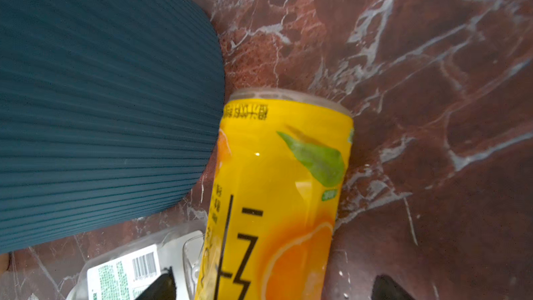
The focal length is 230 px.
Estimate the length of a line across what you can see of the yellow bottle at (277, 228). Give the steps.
True size ≈ 5.5 cm
Endpoints: (208, 218), (332, 237)
Size in the image = √((332 − 208)² + (237 − 218)²) = 125 px
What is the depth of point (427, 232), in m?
0.11
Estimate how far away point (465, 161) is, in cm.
10.3
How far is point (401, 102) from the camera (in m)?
0.12
